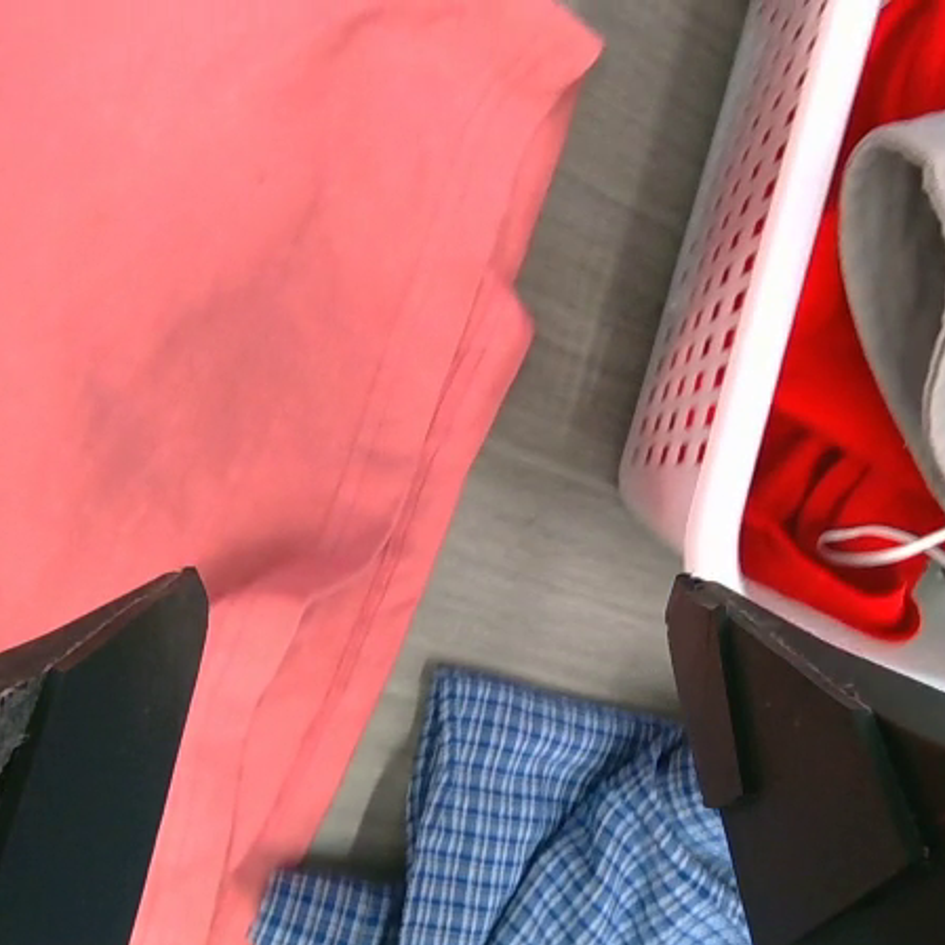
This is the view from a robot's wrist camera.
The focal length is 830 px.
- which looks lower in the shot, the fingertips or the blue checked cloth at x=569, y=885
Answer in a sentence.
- In the shot, the blue checked cloth at x=569, y=885 appears lower than the fingertips.
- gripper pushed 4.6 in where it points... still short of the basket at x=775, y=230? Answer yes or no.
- no
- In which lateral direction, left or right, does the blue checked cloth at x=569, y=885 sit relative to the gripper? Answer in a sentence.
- The lateral correction needed for the blue checked cloth at x=569, y=885 is to the right.
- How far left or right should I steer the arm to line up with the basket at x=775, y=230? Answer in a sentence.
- The left/right displacement of the basket at x=775, y=230 relative to the tool tip is 77 mm right.
